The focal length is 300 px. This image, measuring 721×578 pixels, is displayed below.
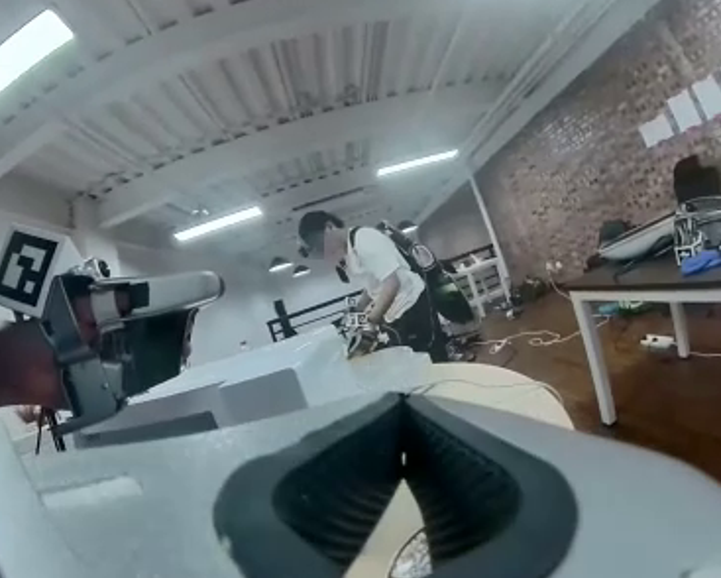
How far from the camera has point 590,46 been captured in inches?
67.74

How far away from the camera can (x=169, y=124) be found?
7.496ft

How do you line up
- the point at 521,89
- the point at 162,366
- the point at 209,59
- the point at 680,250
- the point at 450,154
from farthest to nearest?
the point at 450,154 → the point at 521,89 → the point at 209,59 → the point at 680,250 → the point at 162,366

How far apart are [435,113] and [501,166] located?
1.679 metres

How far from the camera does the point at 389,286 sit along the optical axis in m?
1.522

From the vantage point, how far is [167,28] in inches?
52.14

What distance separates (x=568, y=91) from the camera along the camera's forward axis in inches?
88.90

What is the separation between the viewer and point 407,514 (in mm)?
361

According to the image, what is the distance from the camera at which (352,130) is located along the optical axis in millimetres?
2920

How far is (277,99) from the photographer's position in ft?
8.089

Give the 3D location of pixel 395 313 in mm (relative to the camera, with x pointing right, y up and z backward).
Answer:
(191, -136, -1617)

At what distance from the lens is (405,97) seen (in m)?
2.902

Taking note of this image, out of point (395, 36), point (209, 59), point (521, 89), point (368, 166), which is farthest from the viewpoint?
point (368, 166)

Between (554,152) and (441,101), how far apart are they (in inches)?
59.51

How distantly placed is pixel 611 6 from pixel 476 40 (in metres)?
1.318

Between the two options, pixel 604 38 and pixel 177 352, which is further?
pixel 604 38

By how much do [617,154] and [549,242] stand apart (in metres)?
1.681

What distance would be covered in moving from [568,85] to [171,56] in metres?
3.521

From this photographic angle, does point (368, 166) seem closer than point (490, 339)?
No

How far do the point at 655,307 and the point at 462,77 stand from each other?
10.189 ft

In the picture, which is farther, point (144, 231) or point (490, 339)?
point (144, 231)

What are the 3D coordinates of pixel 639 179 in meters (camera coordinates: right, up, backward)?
(2.553, 0.956, -1.918)

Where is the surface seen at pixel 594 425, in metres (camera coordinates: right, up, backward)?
(1.108, -0.709, -1.146)
